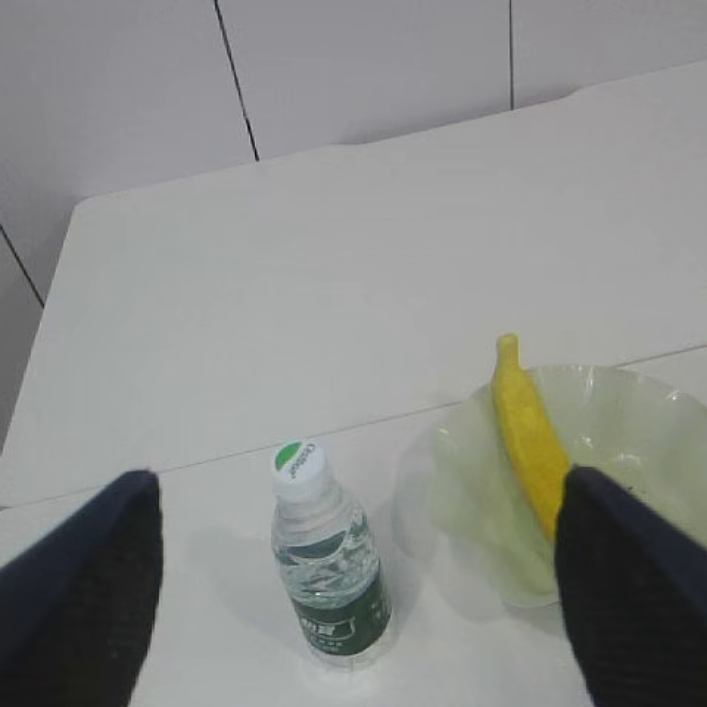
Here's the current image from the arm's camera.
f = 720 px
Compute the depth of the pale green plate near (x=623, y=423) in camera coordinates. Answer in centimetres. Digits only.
56.7
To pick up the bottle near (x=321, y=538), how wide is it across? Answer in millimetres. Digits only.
56
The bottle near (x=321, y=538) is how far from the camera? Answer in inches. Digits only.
15.7
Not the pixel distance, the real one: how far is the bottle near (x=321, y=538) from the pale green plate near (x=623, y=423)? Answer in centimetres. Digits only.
28.7
